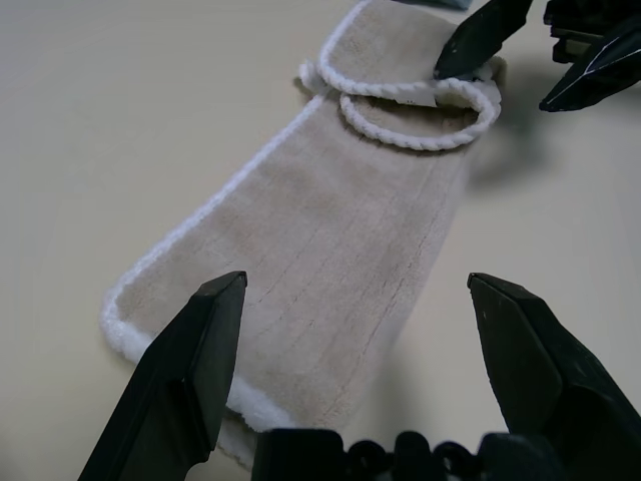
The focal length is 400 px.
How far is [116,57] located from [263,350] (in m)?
0.277

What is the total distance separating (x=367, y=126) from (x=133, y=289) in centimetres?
16.8

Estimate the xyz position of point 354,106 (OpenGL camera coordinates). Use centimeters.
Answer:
(2.3, 9.4, -27.0)

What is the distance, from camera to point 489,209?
231 mm

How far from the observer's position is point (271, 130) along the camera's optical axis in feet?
0.853

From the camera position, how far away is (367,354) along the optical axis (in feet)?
0.559

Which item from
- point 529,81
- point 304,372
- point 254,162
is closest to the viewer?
point 304,372

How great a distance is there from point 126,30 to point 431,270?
330 mm

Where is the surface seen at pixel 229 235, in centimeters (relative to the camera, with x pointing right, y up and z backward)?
(-4.6, 0.4, -20.3)

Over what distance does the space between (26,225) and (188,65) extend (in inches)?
6.90

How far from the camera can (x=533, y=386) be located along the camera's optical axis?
8.0 centimetres

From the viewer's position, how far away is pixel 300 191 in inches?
8.83

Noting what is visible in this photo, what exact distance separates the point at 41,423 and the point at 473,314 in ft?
0.606

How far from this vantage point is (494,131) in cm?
27.8

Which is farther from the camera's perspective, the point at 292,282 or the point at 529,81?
the point at 529,81

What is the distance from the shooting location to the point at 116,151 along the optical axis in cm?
24.2

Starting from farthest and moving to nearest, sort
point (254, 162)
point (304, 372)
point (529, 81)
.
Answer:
1. point (529, 81)
2. point (254, 162)
3. point (304, 372)

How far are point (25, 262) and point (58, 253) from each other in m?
0.015

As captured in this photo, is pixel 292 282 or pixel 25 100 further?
pixel 25 100

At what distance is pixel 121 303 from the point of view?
0.561ft

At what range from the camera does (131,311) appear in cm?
17.1

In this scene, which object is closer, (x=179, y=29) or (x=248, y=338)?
(x=248, y=338)

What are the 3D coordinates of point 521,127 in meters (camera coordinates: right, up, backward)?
(0.145, 0.084, -0.283)
